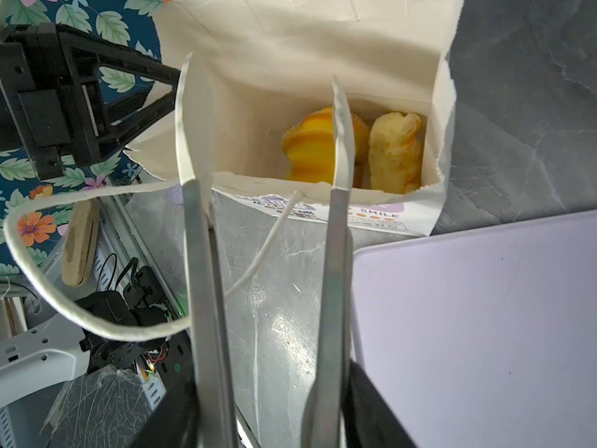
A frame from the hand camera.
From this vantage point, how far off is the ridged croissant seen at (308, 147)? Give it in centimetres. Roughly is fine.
35 centimeters.
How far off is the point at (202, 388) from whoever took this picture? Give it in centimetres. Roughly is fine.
8 centimeters.
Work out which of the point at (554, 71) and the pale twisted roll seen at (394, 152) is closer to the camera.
The pale twisted roll seen at (394, 152).
